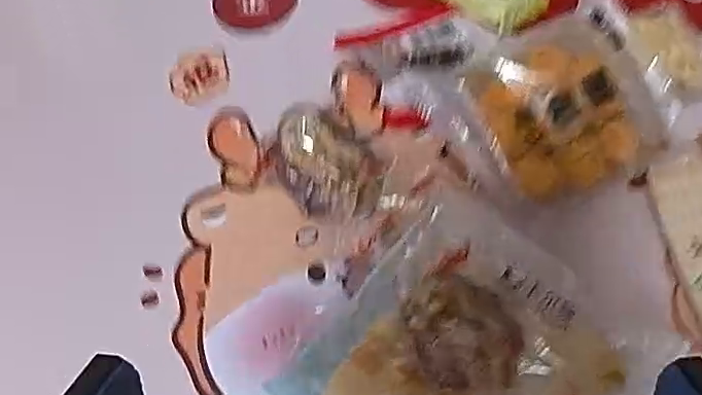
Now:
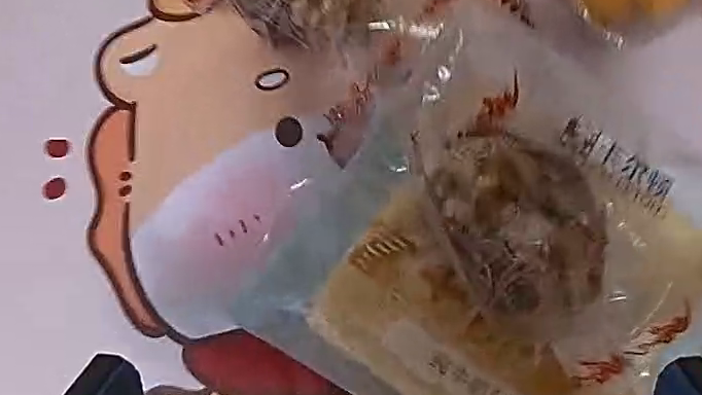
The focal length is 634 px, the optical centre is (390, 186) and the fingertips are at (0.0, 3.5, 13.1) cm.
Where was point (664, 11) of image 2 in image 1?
[588, 186]
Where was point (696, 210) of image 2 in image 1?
[597, 329]
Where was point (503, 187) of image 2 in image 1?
[447, 309]
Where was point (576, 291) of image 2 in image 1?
[495, 378]
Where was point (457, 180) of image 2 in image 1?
[418, 305]
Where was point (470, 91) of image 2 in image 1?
[436, 248]
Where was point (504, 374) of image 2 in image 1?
out of view
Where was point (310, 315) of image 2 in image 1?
[324, 394]
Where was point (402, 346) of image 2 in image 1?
out of view
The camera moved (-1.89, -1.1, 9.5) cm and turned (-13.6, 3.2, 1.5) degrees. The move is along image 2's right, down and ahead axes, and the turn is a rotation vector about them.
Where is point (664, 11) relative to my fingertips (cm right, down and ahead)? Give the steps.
In image 1: (588, 186)
Lens distortion: too large to triangulate
Estimated depth: about 20.4 cm
Right of the camera: about 9.7 cm
Down from the camera: about -6.2 cm
Offset = (right, down, depth) - fingertips = (9.7, -6.2, 20.4) - (0.0, 3.5, 13.1) = (9.7, -9.7, 7.3) cm
Between the fingers? no
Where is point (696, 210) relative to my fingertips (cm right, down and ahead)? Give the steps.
In image 1: (597, 329)
Lens distortion: large, but it has little effect on this depth
Corrected for the turn = (597, 329) rotated by (13.6, -3.2, -1.5) degrees = (556, 170)
Disparity in x = 556 - 696 = -140 px
Pixels from centre = 556 - 390 = 166 px
Depth = (focal length * move right - pixels from centre * move ahead) / disparity = (634 * (-1.89) - 166 * 9.5) / (-140) = (-1198.26 - 1577) / (-140) = -2775.26 / (-140) = 19.8 cm
Right of the camera: about 10.4 cm
Down from the camera: about 0.8 cm
Offset = (right, down, depth) - fingertips = (10.4, 0.8, 19.8) - (0.0, 3.5, 13.1) = (10.4, -2.7, 6.7) cm
Between the fingers? no
